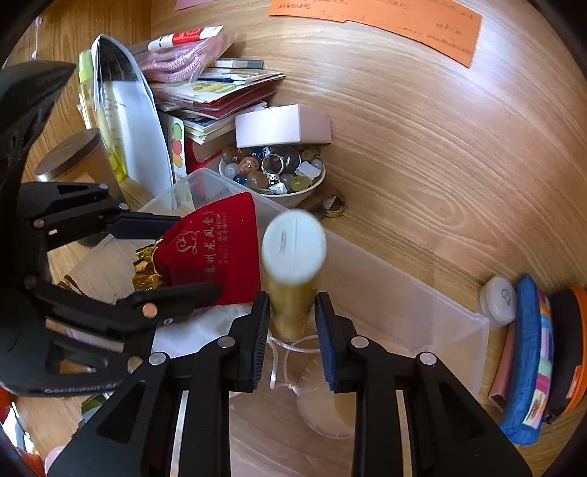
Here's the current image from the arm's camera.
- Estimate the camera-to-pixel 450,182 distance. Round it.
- 18 cm
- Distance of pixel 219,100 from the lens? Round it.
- 15 cm
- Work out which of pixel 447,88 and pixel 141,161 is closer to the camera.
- pixel 447,88
